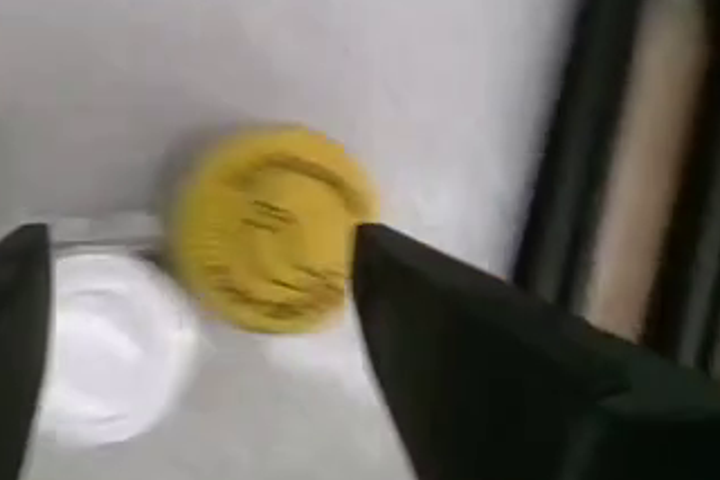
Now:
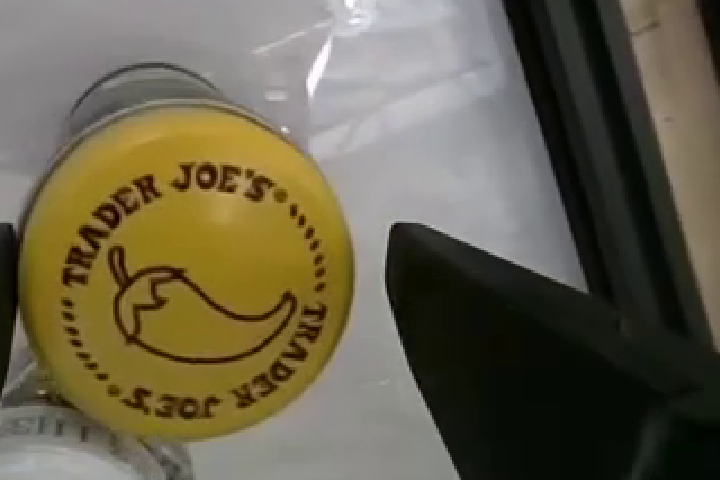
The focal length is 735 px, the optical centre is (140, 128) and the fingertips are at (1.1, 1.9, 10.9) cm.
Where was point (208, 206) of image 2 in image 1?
[310, 185]
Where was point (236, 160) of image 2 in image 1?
[333, 168]
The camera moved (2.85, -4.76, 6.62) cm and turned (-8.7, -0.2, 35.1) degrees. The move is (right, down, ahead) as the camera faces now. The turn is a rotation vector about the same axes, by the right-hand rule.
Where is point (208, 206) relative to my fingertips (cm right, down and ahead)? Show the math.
Match in image 1: (310, 185)
Lens distortion: small
Without the rotation = (310, 185) rotated by (8.7, 0.2, -35.1) degrees = (283, -30)
Disparity in y = -30 - 206 = -236 px
Pixels from centre = -30 - 128 = -158 px
Depth = (focal length * move down - pixels from centre * move ahead) / disparity = (735 * (-4.76) - (-158) * 6.62) / (-236) = (-3498.6 - (-1045.96)) / (-236) = -2452.64 / (-236) = 10.4 cm
Right of the camera = (x - centre x) * depth / focal length = (208 - 140) * 10.4 / 735 = 1.0 cm
Down from the camera = (y - centre y) * depth / focal length = (206 - 128) * 10.4 / 735 = 1.1 cm
Offset = (right, down, depth) - fingertips = (1.0, 1.1, 10.4) - (1.1, 1.9, 10.9) = (-0.1, -0.8, -0.5) cm
Between the fingers? yes
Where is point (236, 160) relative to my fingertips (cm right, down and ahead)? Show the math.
Match in image 1: (333, 168)
Lens distortion: small
Without the rotation = (333, 168) rotated by (8.7, 0.2, -35.1) degrees = (293, -58)
Disparity in y = -58 - 160 = -218 px
Pixels from centre = -58 - 128 = -186 px
Depth = (focal length * move down - pixels from centre * move ahead) / disparity = (735 * (-4.76) - (-186) * 6.62) / (-218) = (-3498.6 - (-1231.32)) / (-218) = -2267.28 / (-218) = 10.4 cm
Right of the camera = (x - centre x) * depth / focal length = (236 - 140) * 10.4 / 735 = 1.4 cm
Down from the camera = (y - centre y) * depth / focal length = (160 - 128) * 10.4 / 735 = 0.5 cm
Offset = (right, down, depth) - fingertips = (1.4, 0.5, 10.4) - (1.1, 1.9, 10.9) = (0.3, -1.4, -0.5) cm
Between the fingers? maybe
